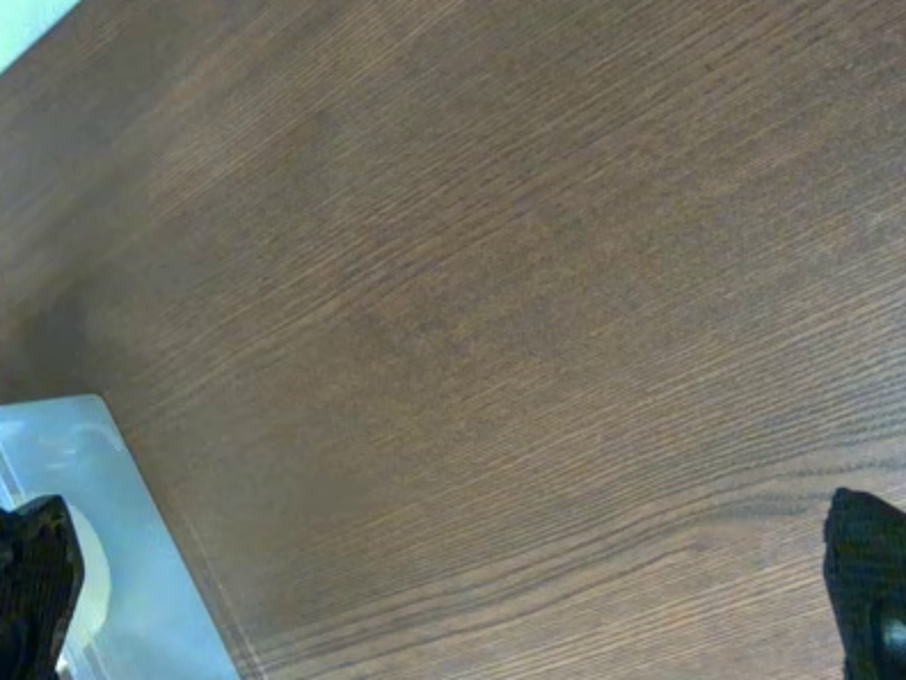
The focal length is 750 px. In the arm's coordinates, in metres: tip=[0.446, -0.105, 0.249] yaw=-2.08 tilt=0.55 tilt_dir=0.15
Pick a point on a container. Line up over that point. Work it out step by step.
Container: pixel (8, 454)
Going straight down, the gripper lands at: (635, 342)
Error right in the image ≈ -0.291 m
Error up in the image ≈ -0.062 m
Image right, in the arm's axes = (cos(yaw), sin(yaw)) = (cos(-2.08), sin(-2.08)) = (-0.487, -0.873)
Image up, in the arm's axes = (-sin(yaw), cos(yaw)) = (0.873, -0.487)
Move = error right × image right + error up × image up = -0.291 × (-0.487, -0.873) + (-0.062) × (0.873, -0.487) = (0.088, 0.284) m
Target = tip + move = (0.446, -0.105) + (0.088, 0.284) = (0.534, 0.179) m
Distance to move = √(0.088² + 0.284²) = 0.297 m
Lined up before the move (within 0.02 m)? 0.297 ≥ 0.02, so no
